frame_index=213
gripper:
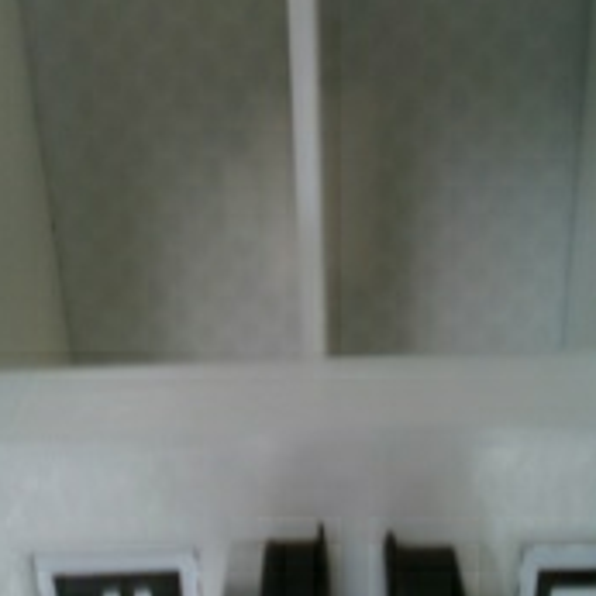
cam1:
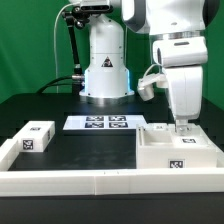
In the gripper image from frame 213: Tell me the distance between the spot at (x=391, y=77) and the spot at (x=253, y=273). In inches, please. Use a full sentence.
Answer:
The actual distance between the spot at (x=391, y=77) and the spot at (x=253, y=273) is close to 1.7 inches.
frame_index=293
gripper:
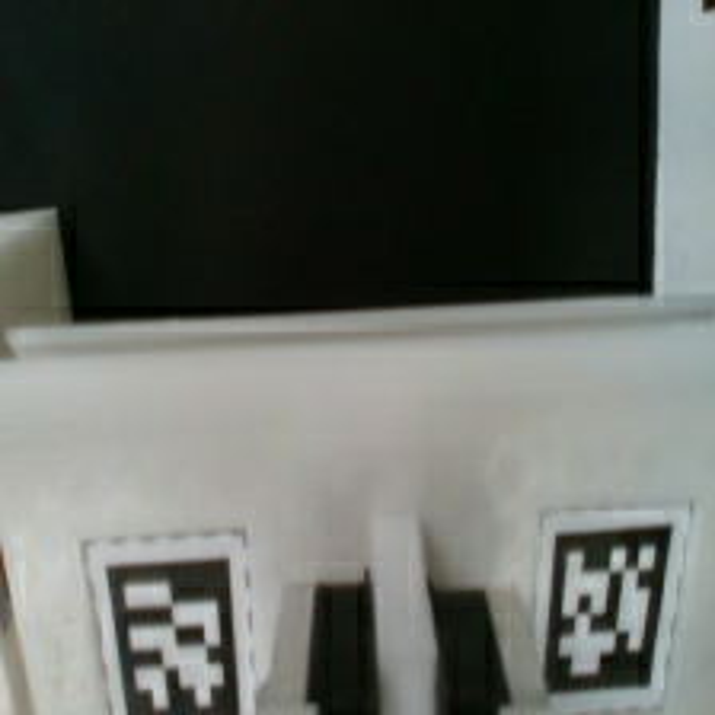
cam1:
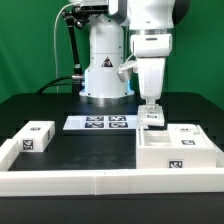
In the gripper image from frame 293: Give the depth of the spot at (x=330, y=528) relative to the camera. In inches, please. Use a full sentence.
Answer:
Along the camera's viewing axis, the spot at (x=330, y=528) is 4.5 inches out.
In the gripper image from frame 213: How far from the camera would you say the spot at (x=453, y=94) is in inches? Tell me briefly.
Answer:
The depth at the spot at (x=453, y=94) is 4.7 inches.
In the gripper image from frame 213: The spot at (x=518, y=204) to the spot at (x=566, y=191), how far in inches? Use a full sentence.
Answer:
The spot at (x=566, y=191) lies at a distance from the spot at (x=518, y=204) of about 0.4 inches.
